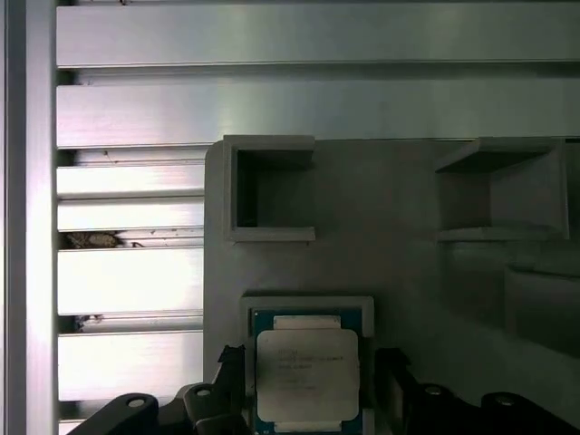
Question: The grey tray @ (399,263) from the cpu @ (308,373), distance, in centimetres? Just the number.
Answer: 6.4

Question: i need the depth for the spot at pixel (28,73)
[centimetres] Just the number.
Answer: 17.3

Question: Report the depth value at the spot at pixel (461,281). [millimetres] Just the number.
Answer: 168

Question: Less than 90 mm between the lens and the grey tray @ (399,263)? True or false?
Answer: false

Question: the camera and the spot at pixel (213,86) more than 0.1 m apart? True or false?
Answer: true

